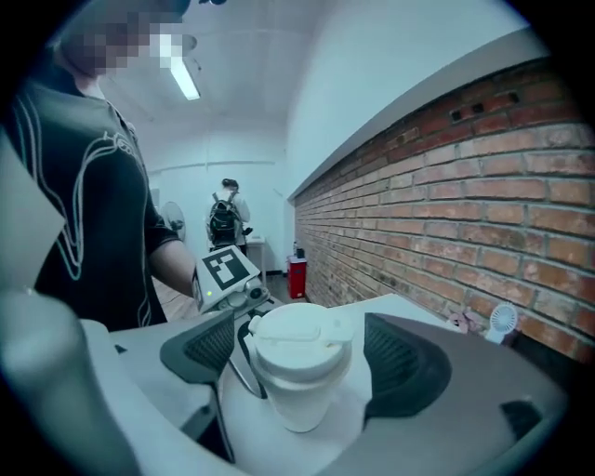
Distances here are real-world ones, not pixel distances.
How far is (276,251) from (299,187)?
1.357 m

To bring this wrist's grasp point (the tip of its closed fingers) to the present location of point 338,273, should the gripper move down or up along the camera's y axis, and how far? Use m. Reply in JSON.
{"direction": "down", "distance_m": 0.184}

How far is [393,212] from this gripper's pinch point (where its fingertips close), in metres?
0.593

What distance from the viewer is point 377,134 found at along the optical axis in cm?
51.6

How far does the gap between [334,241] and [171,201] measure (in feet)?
9.412

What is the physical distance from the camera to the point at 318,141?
2.901 ft

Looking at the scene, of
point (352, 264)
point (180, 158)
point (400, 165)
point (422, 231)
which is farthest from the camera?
point (180, 158)

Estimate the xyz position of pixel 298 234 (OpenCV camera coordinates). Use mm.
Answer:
(33, -97, 2174)

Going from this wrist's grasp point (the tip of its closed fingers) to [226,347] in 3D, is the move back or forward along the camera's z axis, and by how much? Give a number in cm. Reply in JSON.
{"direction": "back", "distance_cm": 3.9}

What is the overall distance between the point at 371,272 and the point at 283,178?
2288mm

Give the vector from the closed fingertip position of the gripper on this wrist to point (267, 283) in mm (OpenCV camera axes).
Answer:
(-483, 647, 2135)

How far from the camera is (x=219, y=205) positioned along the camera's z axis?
4.226ft

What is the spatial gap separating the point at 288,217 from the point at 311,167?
4.755ft

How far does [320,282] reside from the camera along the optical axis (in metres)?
1.326

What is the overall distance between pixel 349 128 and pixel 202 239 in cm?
264.2

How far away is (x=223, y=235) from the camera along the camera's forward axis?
4.440ft

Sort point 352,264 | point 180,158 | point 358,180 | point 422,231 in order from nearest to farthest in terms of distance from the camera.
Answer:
point 422,231
point 358,180
point 352,264
point 180,158

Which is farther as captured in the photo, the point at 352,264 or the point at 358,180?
the point at 352,264

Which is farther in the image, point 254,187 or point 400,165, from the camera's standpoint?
point 254,187

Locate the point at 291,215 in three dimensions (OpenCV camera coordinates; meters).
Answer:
(-0.095, -0.460, 2.459)

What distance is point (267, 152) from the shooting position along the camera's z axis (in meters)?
2.292

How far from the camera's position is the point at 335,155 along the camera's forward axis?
0.738 m

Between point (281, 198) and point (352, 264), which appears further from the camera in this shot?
point (281, 198)

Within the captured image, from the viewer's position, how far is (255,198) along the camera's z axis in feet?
7.755

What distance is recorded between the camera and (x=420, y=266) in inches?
15.15

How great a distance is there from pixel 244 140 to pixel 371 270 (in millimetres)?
2843

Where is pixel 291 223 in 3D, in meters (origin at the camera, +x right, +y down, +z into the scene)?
(-0.096, -0.311, 2.478)
